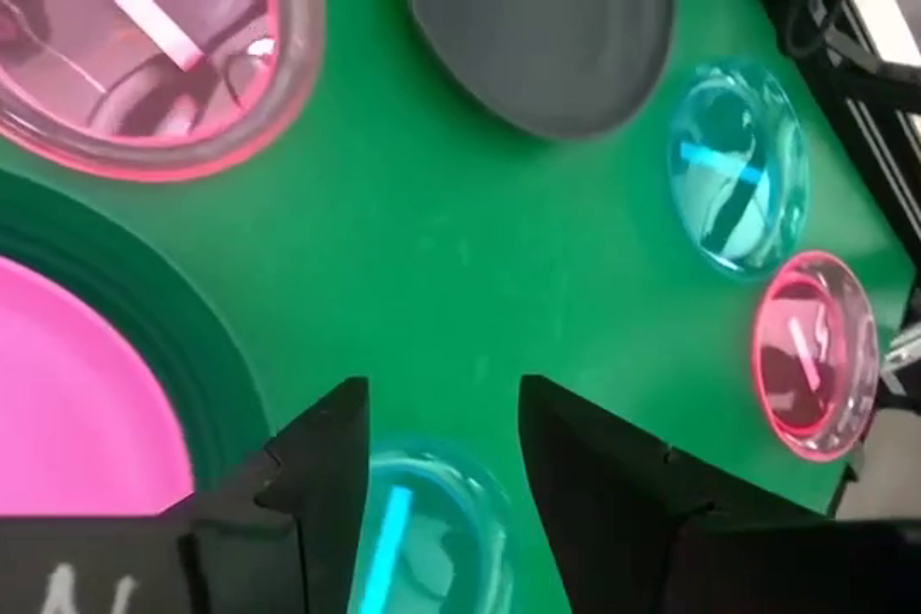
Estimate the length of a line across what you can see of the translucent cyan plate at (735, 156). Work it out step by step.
Real span ≈ 15.8 cm
Opposite edges: (737, 60), (737, 273)
Span in the image = 273 - 60 = 213 px
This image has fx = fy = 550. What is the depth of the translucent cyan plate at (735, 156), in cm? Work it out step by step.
Depth = focal length · real span / span in the image = 550 · 15.8 / 213 = 40.8 cm
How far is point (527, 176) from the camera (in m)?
0.315
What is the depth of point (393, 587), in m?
0.273
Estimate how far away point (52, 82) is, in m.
0.205
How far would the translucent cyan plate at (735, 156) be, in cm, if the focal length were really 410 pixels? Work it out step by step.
Depth = focal length · real span / span in the image = 410 · 15.8 / 213 = 30.4 cm
